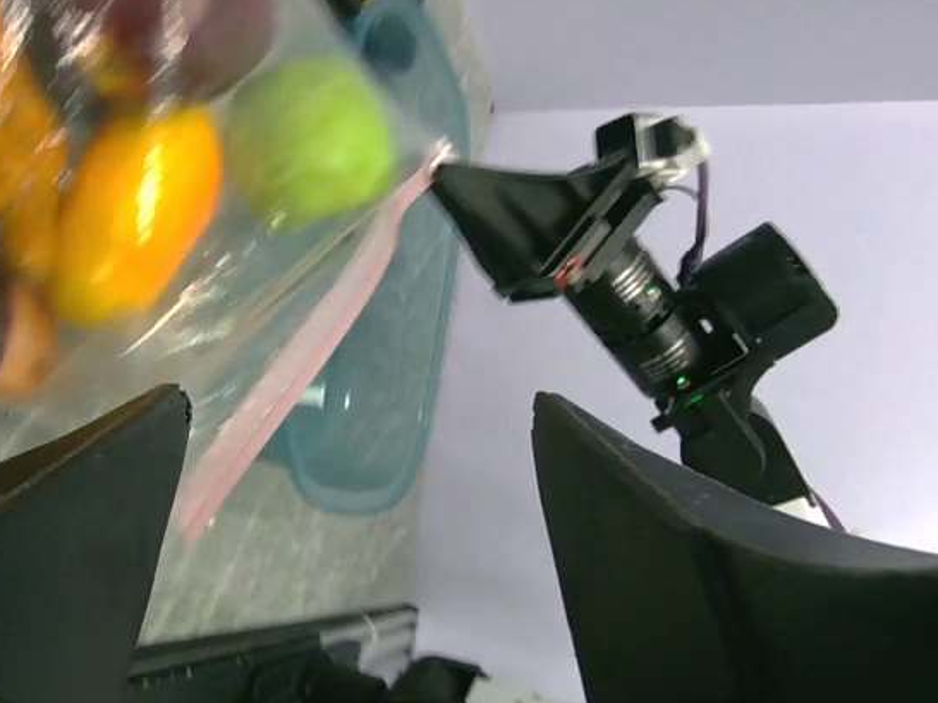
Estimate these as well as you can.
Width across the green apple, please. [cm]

7.6

